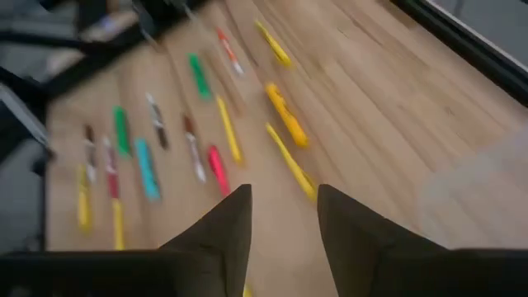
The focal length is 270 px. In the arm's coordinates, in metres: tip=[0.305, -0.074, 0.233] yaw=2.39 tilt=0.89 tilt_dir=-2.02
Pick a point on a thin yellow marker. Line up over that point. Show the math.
Thin yellow marker: at (281, 54)
Spot straight below the gripper: (342, 255)
Error right in the picture: about -0.058 m
Error up in the picture: about 0.325 m
Picture right, in the arm's axes = (cos(yaw), sin(yaw)) = (cos(2.39), sin(2.39)) = (-0.731, 0.683)
Picture up, in the arm's axes = (-sin(yaw), cos(yaw)) = (-0.683, -0.731)
Move = error right * picture right + error up * picture up = -0.058 * (-0.731, 0.683) + 0.325 * (-0.683, -0.731) = (-0.180, -0.277) m
Target = tip + move = (0.305, -0.074) + (-0.180, -0.277) = (0.125, -0.351) m
Length of the move = sqrt((-0.180)^2 + (-0.277)^2) = 0.330 m
Lined up to begin with (within 0.02 m)? 0.330 >= 0.02, so no
